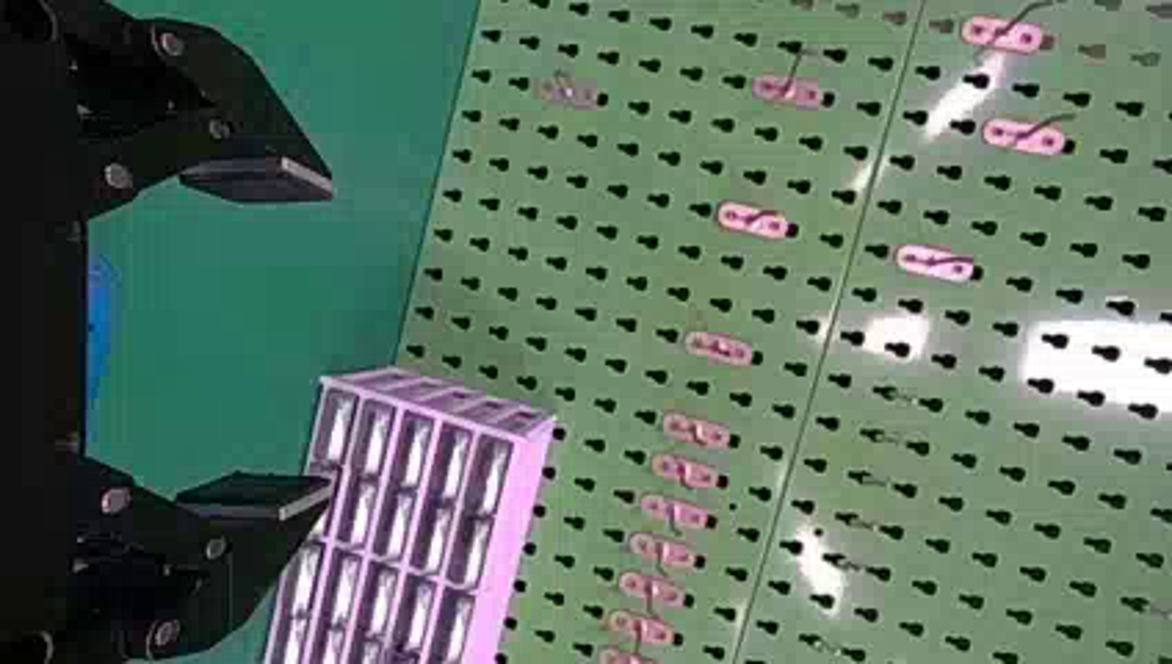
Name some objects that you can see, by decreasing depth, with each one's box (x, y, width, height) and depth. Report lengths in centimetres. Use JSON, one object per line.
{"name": "pink pegboard hook", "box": [608, 611, 66, 36], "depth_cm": 71.4}
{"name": "pink pegboard hook", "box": [619, 573, 69, 36], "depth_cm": 71.3}
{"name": "pink pegboard hook", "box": [536, 69, 64, 42], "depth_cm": 71.0}
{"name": "pink pegboard hook", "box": [630, 534, 75, 36], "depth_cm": 70.9}
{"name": "pink pegboard hook", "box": [663, 412, 69, 36], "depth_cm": 70.3}
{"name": "pink pegboard hook", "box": [652, 454, 72, 36], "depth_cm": 70.3}
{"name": "pink pegboard hook", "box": [641, 495, 75, 36], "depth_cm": 70.1}
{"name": "pink pegboard hook", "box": [686, 332, 69, 33], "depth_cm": 69.4}
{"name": "pink pegboard hook", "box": [716, 202, 80, 39], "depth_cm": 67.9}
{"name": "green perforated pegboard", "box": [404, 0, 768, 664], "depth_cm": 66.4}
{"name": "pink pegboard hook", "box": [752, 75, 74, 36], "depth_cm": 66.4}
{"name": "pink pegboard hook", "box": [896, 243, 80, 39], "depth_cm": 65.1}
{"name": "pink pegboard hook", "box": [981, 113, 91, 42], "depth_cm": 63.4}
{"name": "pink pegboard hook", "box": [962, 17, 86, 38], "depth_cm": 63.2}
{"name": "pink storage rack", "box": [265, 368, 291, 296], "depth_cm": 59.7}

